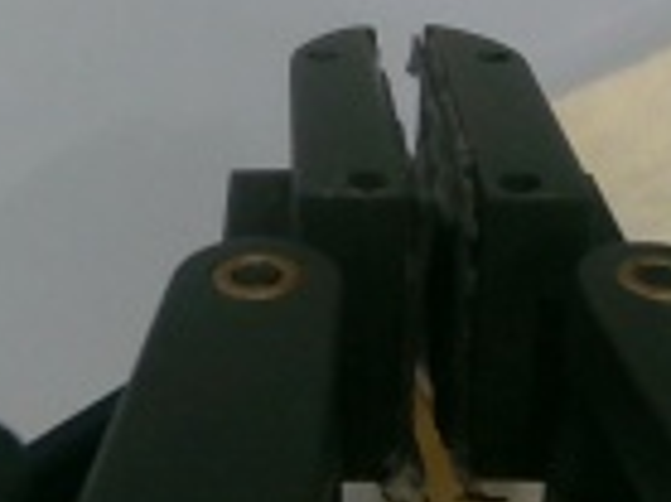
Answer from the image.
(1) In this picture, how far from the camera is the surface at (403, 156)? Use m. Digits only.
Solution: 0.090
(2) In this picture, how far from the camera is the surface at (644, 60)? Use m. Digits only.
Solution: 0.148
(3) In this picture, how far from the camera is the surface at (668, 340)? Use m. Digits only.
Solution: 0.069
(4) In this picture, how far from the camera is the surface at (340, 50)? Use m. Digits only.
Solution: 0.107
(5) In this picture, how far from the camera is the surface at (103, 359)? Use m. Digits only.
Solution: 0.124
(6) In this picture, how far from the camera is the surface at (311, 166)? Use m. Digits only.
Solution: 0.087
